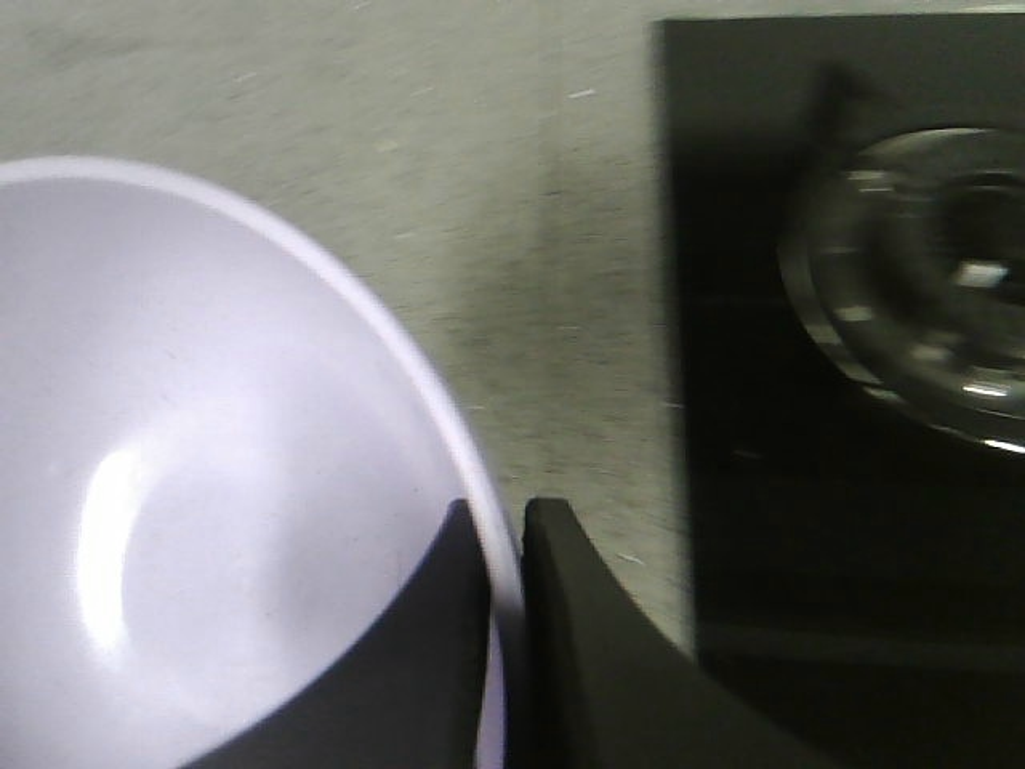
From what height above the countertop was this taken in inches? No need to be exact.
14 in.

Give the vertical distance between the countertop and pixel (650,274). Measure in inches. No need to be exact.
0 in.

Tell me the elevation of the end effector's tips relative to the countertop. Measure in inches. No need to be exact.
9 in.

